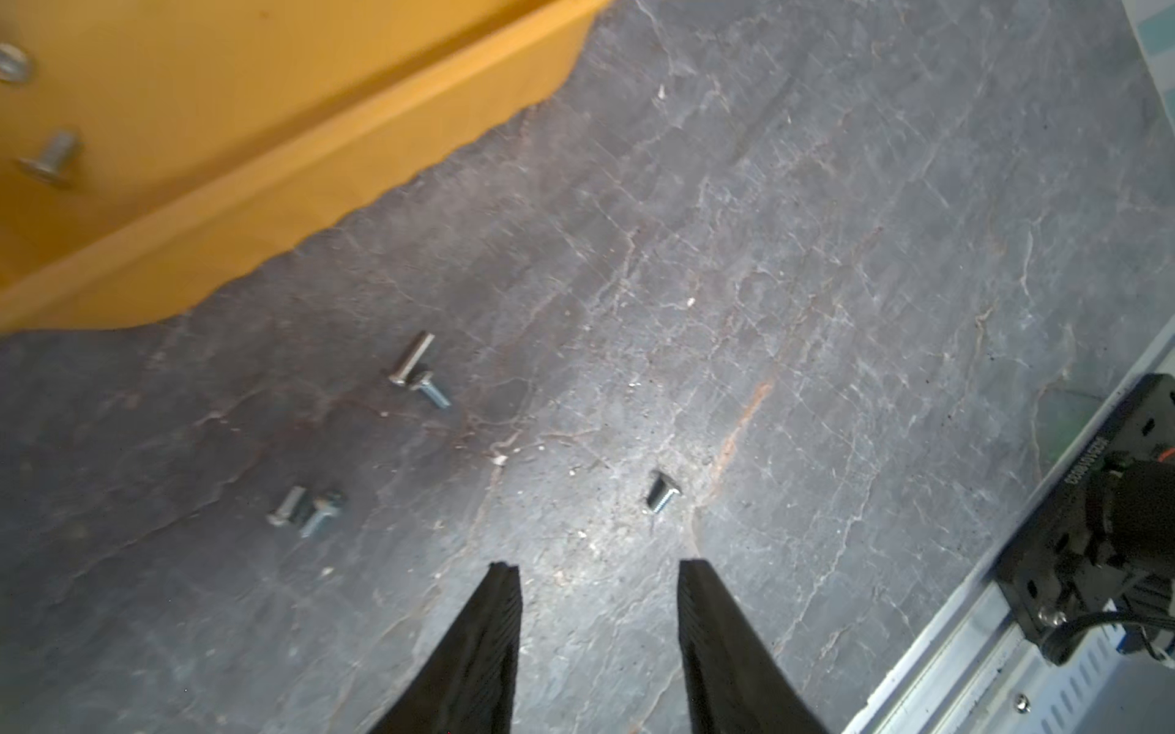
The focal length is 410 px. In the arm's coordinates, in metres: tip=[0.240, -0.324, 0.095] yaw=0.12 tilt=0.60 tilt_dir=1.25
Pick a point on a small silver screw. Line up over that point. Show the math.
Small silver screw: pixel (328, 506)
Going straight down, the gripper lands at: (538, 498)
Error right in the image ≈ -0.078 m
Error up in the image ≈ 0.003 m
Image right, in the arm's axes = (cos(yaw), sin(yaw)) = (cos(0.12), sin(0.12)) = (0.993, 0.120)
Image up, in the arm's axes = (-sin(yaw), cos(yaw)) = (-0.120, 0.993)
Move = error right · image right + error up · image up = -0.078 · (0.993, 0.120) + 0.003 · (-0.120, 0.993) = (-0.078, -0.006) m
Goal = tip + move = (0.240, -0.324) + (-0.078, -0.006) = (0.162, -0.330) m
Distance to move = √((-0.078)² + (-0.006)²) = 0.078 m
Lined up before moving (within 0.02 m)? 0.078 ≥ 0.02, so no
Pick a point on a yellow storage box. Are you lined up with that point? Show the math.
Yellow storage box: pixel (251, 115)
Going straight down, the gripper lands at: (538, 498)
Error right in the image ≈ -0.107 m
Error up in the image ≈ 0.137 m
Image right, in the arm's axes = (cos(yaw), sin(yaw)) = (cos(0.12), sin(0.12)) = (0.993, 0.120)
Image up, in the arm's axes = (-sin(yaw), cos(yaw)) = (-0.120, 0.993)
Move = error right · image right + error up · image up = -0.107 · (0.993, 0.120) + 0.137 · (-0.120, 0.993) = (-0.123, 0.123) m
Goal = tip + move = (0.240, -0.324) + (-0.123, 0.123) = (0.117, -0.201) m
Distance to move = √((-0.123)² + 0.123²) = 0.174 m
Lined up (within 0.02 m)? 0.174 ≥ 0.02, so no
